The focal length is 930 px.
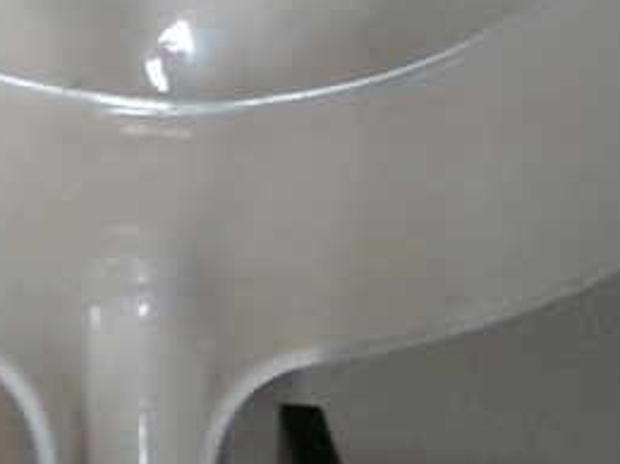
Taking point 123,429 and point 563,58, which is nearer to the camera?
point 123,429

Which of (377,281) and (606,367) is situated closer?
(377,281)

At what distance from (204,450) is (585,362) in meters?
0.103

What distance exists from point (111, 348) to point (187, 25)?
0.063 meters

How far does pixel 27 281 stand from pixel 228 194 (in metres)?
0.041

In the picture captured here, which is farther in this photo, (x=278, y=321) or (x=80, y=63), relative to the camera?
(x=80, y=63)

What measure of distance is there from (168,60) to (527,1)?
2.65 inches

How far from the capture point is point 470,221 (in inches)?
6.18

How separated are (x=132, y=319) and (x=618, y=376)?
12.1 centimetres

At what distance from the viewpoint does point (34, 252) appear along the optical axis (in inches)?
6.12

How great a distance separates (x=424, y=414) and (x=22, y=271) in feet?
0.369

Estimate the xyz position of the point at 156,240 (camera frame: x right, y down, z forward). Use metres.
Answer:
(-0.027, 0.002, 0.165)

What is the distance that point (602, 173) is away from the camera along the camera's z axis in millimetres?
152

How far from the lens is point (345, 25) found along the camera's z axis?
0.176 m

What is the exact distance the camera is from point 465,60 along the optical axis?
17.7 centimetres

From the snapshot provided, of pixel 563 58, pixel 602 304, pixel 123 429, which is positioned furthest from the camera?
pixel 602 304

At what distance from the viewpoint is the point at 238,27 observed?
0.175 m

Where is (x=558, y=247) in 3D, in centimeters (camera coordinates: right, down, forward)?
(3.6, 0.2, 14.6)

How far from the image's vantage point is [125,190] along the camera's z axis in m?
0.170

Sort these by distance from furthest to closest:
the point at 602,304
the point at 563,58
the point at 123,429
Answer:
the point at 602,304 → the point at 563,58 → the point at 123,429

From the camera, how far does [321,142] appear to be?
0.578 ft

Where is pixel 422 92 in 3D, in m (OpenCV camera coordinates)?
(0.021, -0.026, 0.177)

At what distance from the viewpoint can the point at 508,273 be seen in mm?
146
